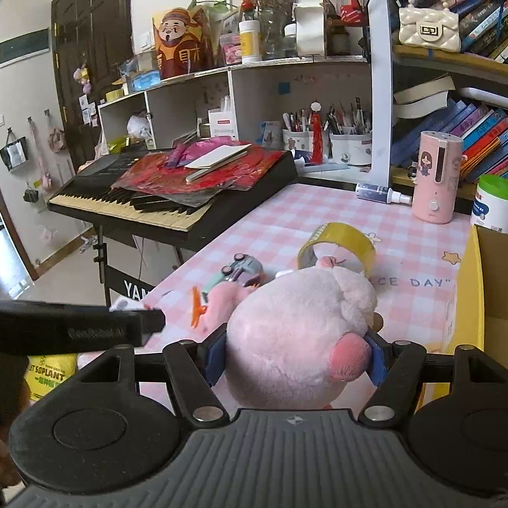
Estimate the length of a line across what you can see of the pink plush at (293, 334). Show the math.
Real span ~ 5.6 cm
Edge pixels: (226, 333), (363, 336)
Apparent span = sqrt((363 - 226)**2 + (336 - 333)**2) = 137 px
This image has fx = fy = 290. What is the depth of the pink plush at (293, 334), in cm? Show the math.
Depth = focal length * real span / apparent span = 290 * 5.6 / 137 = 11.9 cm
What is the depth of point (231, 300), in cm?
30.3
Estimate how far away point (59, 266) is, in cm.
182.5
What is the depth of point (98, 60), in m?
1.117
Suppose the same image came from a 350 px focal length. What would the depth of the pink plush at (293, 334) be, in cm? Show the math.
Depth = focal length * real span / apparent span = 350 * 5.6 / 137 = 14.3 cm
